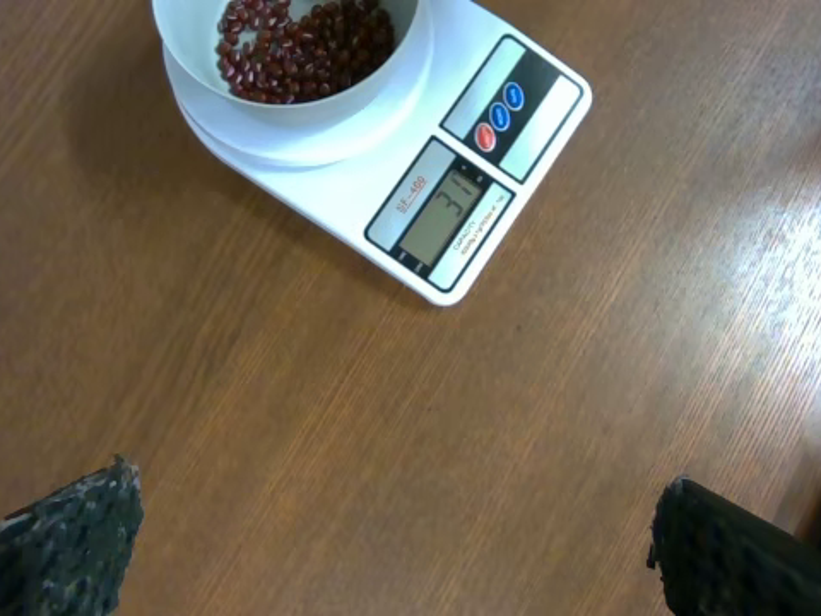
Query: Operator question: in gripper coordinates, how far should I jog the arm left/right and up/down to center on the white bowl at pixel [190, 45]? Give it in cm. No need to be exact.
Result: left by 10 cm, up by 7 cm
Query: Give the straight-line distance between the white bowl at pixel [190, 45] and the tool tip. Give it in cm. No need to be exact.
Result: roughly 25 cm
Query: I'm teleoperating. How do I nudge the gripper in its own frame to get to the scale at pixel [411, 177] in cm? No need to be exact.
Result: right by 0 cm, up by 0 cm, forward by 23 cm
